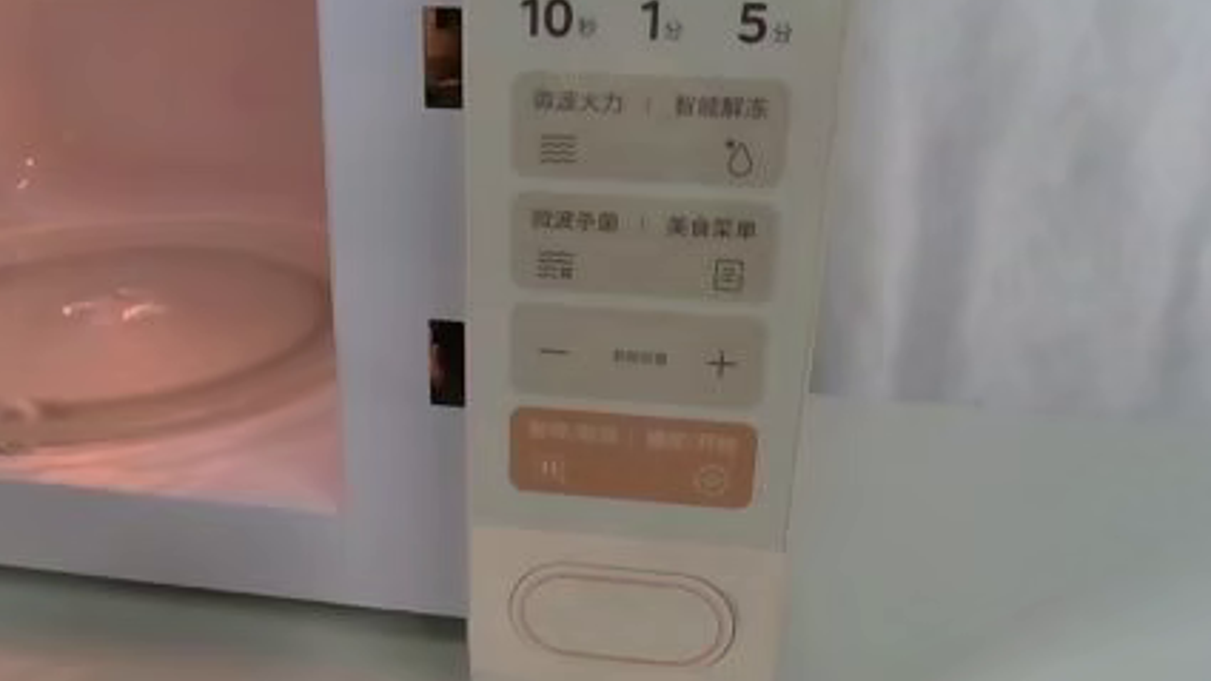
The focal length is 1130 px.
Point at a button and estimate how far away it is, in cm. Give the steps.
Pixel: (579, 611)
Endpoints: (511, 604), (735, 625)
Size in the image = √((735 - 511)² + (625 - 604)²) = 225 px
Actual size ≈ 5.8 cm
Distance = focal length × actual size / size in the image = 1130 × 5.8 / 225 = 29.1 cm
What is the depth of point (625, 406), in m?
0.266
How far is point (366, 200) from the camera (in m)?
0.257
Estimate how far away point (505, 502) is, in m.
0.281
